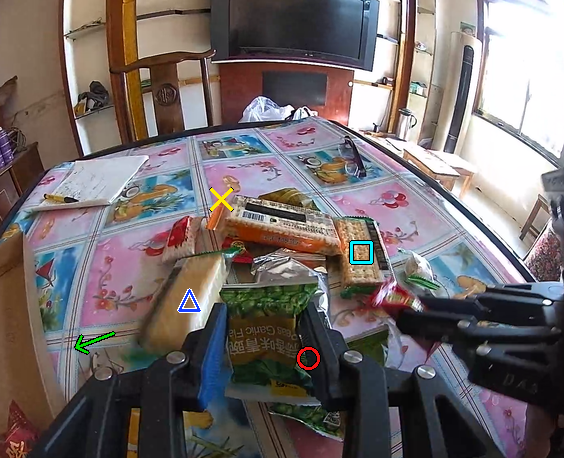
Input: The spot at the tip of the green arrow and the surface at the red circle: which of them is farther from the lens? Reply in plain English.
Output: Probably the spot at the tip of the green arrow.
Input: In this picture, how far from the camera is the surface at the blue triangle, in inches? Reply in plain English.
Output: Somewhere near 6.6 inches.
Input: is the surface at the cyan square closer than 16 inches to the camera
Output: yes
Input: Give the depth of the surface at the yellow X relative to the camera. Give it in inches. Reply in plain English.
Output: Estimated at 10.0 inches.
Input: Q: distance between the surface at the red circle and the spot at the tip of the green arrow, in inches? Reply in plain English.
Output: My estimate is 7.5 inches.
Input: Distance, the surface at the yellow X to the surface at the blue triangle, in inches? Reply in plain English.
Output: That's roughly 4.7 inches.
